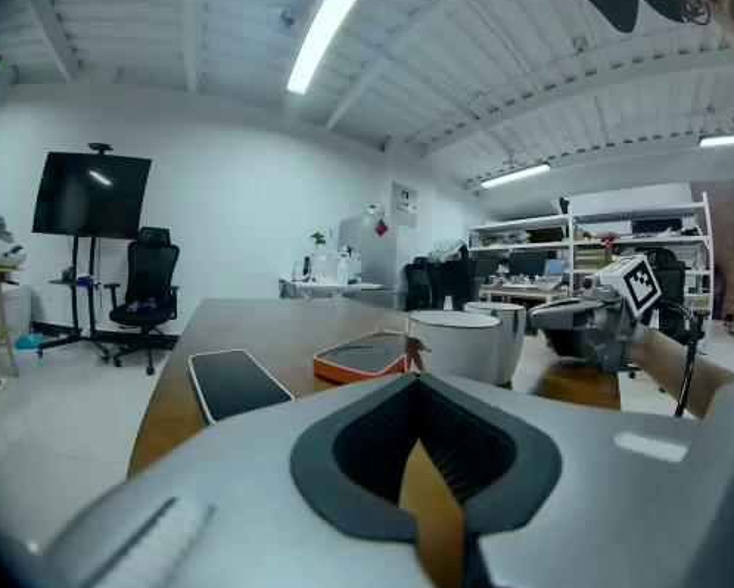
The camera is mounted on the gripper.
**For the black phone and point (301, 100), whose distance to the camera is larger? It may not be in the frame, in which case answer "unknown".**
point (301, 100)

